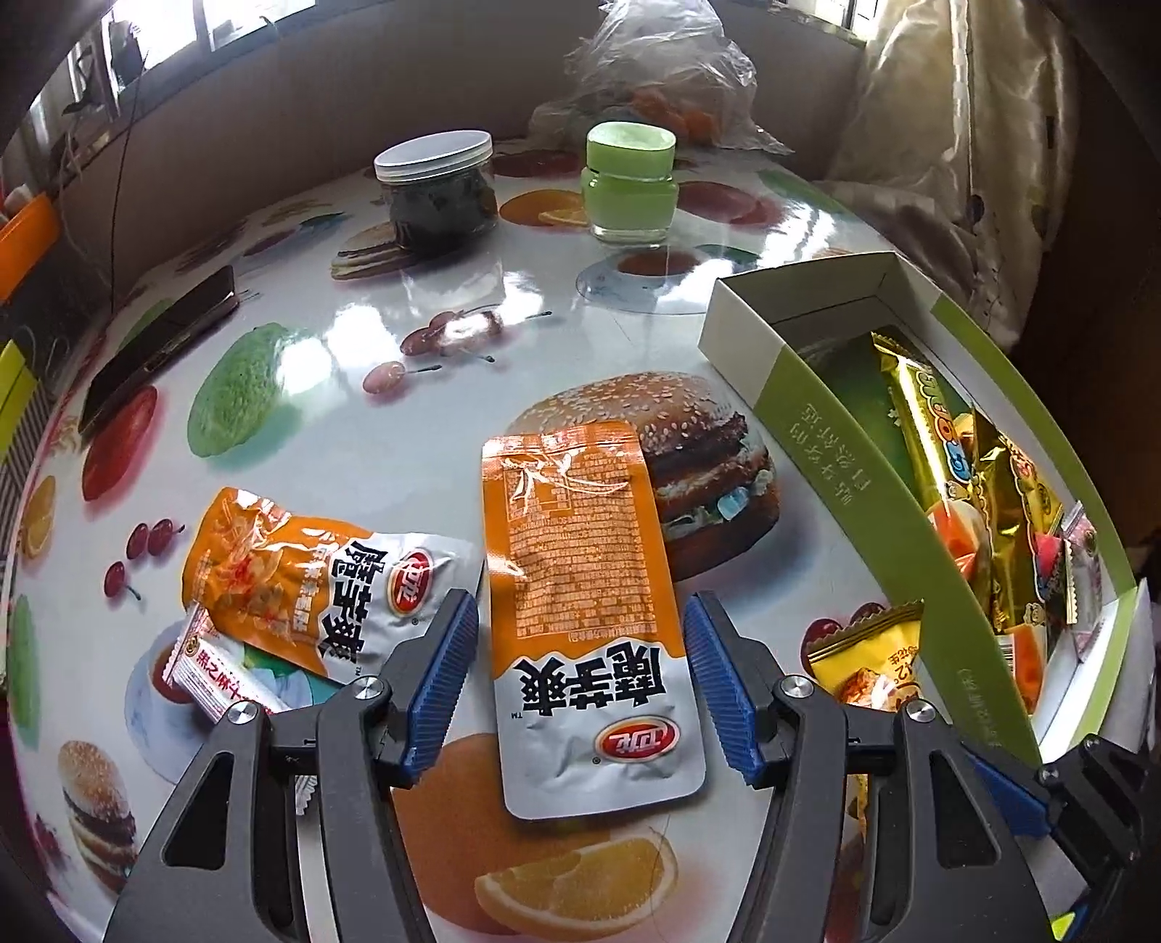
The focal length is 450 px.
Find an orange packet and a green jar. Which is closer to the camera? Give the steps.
Orange packet: at (599, 728), depth ≈ 10.5 cm
Green jar: at (626, 181), depth ≈ 19.5 cm
Compare the depths: 10.5 < 19.5
Closer: orange packet
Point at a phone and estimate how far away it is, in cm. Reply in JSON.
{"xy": [215, 289], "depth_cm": 21.3}
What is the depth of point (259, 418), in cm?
16.5
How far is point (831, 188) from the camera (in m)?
0.44
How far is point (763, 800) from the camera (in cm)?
9.7
